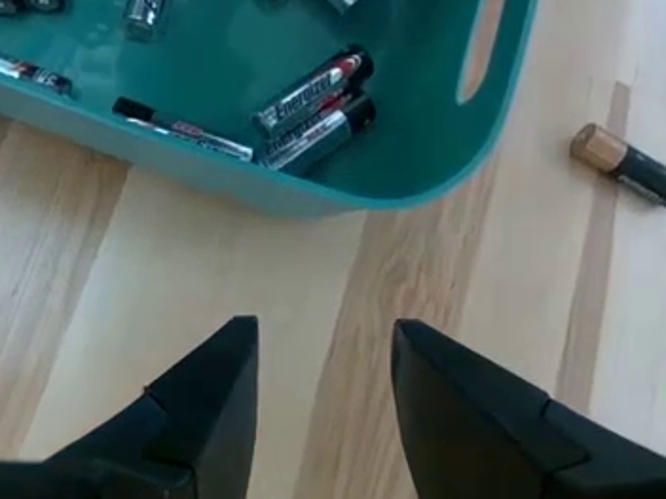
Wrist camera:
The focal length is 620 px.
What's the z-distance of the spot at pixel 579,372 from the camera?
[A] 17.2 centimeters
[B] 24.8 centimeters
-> B
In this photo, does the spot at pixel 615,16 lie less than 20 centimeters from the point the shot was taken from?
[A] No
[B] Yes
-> A
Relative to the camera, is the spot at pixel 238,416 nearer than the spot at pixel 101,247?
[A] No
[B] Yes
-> B
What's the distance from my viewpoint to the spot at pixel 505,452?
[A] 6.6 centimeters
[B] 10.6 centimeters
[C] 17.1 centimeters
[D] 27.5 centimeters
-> A
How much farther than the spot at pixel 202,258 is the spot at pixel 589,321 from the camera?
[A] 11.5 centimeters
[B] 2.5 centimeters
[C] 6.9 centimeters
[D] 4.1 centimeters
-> D
